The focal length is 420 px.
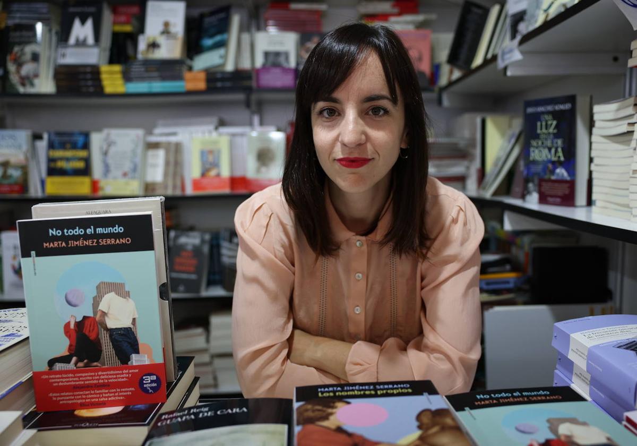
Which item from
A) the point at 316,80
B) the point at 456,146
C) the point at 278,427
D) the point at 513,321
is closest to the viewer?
the point at 278,427

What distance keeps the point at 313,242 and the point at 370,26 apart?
0.54 metres

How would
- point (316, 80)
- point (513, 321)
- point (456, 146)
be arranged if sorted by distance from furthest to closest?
point (456, 146) > point (513, 321) > point (316, 80)

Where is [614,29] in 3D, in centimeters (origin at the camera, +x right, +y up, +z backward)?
(81, 53, -115)

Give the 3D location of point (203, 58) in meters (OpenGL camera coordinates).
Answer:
(-0.64, 0.92, -2.34)

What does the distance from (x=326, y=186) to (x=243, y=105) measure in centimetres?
167

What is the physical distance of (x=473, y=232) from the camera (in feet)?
3.48

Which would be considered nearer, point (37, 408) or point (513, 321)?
point (37, 408)

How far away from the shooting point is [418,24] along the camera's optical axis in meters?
2.46

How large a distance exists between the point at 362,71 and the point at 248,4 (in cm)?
177

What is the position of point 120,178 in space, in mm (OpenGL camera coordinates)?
(-1071, 242, -2270)

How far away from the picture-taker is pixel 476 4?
206 cm

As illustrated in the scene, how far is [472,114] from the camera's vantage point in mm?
2221

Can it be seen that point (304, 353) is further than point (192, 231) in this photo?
No

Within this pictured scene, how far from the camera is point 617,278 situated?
1.50 m

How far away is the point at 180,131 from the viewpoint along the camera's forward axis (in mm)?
2359

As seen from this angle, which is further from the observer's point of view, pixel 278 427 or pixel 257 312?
pixel 257 312

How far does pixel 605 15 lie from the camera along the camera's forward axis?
103cm

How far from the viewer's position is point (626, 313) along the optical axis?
1.48 metres

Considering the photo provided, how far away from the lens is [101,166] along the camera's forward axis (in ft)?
7.50

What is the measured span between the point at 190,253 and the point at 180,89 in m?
0.90

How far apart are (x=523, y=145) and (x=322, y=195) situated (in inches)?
34.3

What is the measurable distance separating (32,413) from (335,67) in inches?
33.6
